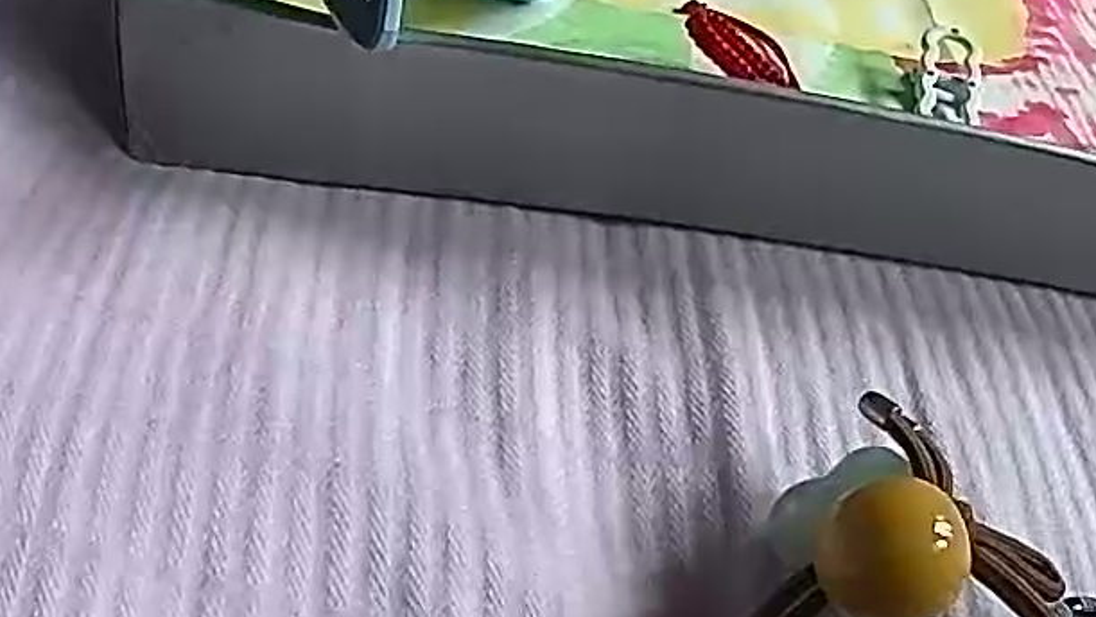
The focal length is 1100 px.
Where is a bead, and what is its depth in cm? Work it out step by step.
Pixel: (897, 546)
Opposite edges: (823, 589), (964, 519)
Size in the image = √((964 - 823)² + (589 - 519)²) = 157 px
Physical size ≈ 1.8 cm
Depth = focal length × physical size / size in the image = 1100 × 1.8 / 157 = 12.6 cm
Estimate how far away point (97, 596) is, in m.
0.103
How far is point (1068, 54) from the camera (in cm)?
25.4
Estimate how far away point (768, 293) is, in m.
0.170
